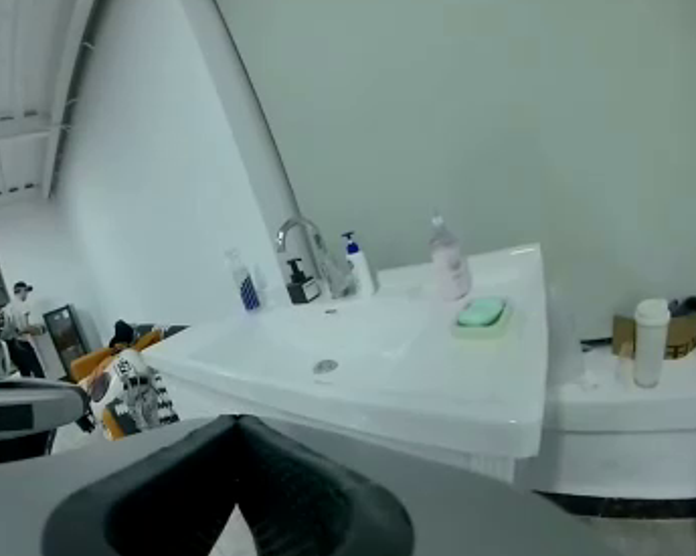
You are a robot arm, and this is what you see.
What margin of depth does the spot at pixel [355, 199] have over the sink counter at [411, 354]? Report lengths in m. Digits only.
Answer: 0.552
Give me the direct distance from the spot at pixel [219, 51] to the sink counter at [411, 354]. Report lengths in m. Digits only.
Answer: 1.264
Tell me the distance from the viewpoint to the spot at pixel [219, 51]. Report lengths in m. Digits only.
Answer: 0.969
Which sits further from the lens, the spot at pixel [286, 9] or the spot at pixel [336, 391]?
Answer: spot at pixel [286, 9]
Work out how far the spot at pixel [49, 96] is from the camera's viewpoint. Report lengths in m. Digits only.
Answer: 1.487
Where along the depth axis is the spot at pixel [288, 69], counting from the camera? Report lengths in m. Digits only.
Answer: 0.969
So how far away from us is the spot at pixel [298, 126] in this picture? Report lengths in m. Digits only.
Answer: 1.046
